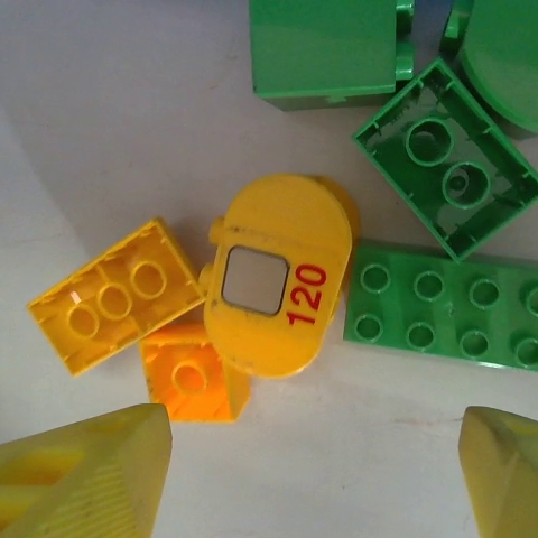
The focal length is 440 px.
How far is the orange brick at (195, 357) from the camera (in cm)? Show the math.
Actual size ≈ 3.5 cm
Edge pixels: (195, 323), (195, 420)
Apparent size = 420 − 323 = 97 px
Depth = focal length × actual size / apparent size = 440 × 3.5 / 97 = 15.9 cm
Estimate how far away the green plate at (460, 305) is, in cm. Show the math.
Actual size ≈ 3.0 cm
Edge pixels: (449, 357), (462, 261)
Apparent size = √((462 − 449)² + (357 − 261)²) = 97 px
Depth = focal length × actual size / apparent size = 440 × 3.0 / 97 = 13.6 cm
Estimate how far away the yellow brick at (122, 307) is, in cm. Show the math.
Actual size ≈ 3.2 cm
Edge pixels: (92, 260), (142, 338)
Apparent size = √((142 − 92)² + (338 − 260)²) = 93 px
Depth = focal length × actual size / apparent size = 440 × 3.2 / 93 = 15.1 cm
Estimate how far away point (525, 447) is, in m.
0.072
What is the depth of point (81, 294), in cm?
15.5
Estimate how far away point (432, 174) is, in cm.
12.8
